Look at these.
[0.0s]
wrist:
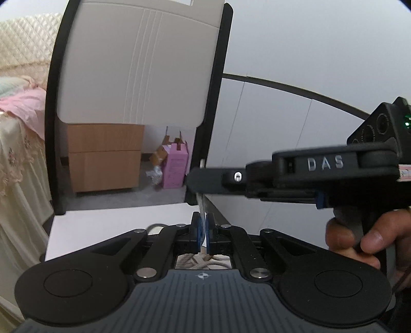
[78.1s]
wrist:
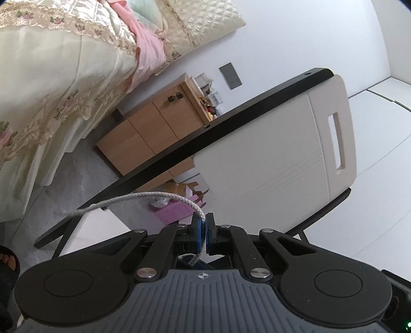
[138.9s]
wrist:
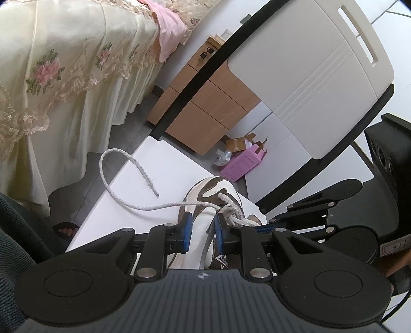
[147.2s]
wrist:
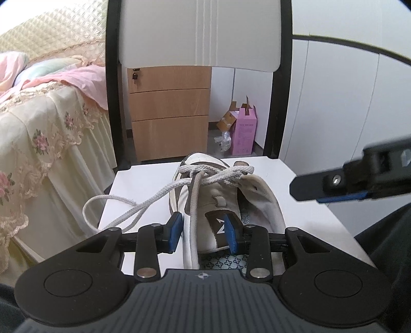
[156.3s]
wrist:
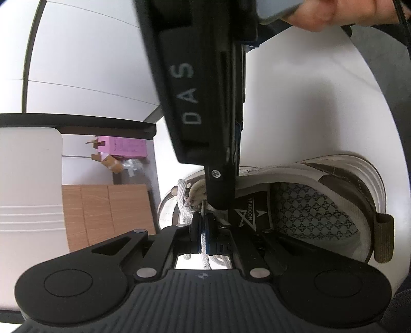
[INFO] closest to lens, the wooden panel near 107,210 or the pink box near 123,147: The wooden panel.
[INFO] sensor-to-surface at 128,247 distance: 77 millimeters.
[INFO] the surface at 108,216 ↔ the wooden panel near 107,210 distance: 30 millimeters.
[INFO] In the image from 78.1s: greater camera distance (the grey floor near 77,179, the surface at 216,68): The surface at 216,68.
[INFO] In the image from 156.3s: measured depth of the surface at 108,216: 832 millimeters.
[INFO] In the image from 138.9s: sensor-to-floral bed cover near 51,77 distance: 156 millimeters.
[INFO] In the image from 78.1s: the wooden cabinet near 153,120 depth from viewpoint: 845 millimeters.
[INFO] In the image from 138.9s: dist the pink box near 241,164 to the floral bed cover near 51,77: 1123 millimeters.
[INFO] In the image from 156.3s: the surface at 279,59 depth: 188 millimeters.
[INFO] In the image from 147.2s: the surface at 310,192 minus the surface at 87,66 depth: -732 millimeters.
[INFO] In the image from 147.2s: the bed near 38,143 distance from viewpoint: 269 millimeters.
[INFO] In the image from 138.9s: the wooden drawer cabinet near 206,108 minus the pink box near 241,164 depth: -250 millimeters.
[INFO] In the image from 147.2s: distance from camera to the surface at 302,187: 112 millimeters.
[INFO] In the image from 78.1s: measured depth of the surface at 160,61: 764 millimeters.
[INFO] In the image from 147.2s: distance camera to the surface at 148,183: 317 millimeters.
